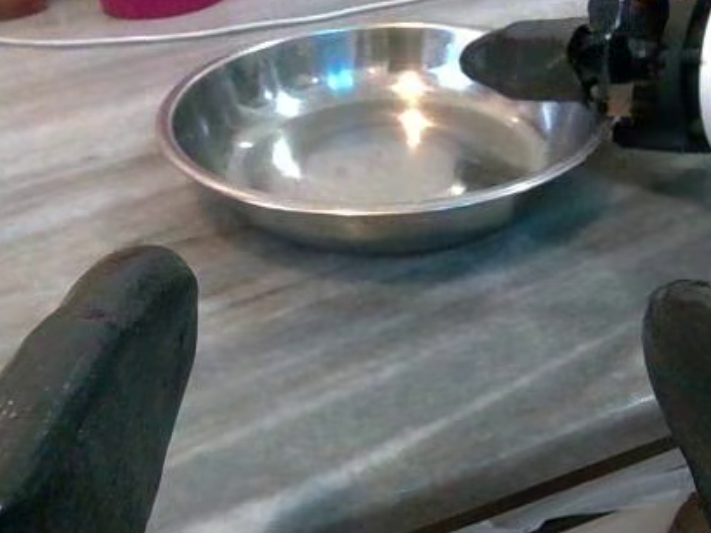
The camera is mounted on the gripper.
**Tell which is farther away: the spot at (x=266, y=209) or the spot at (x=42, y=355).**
spot at (x=266, y=209)

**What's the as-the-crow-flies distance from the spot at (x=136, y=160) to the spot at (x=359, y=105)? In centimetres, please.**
9.9

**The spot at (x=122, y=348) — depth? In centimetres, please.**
7.4

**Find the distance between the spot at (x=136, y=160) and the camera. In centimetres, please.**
29.5

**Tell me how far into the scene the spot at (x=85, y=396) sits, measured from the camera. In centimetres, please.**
6.6

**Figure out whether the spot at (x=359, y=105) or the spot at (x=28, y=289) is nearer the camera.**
spot at (x=28, y=289)

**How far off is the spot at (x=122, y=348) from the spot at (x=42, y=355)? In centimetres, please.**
0.8

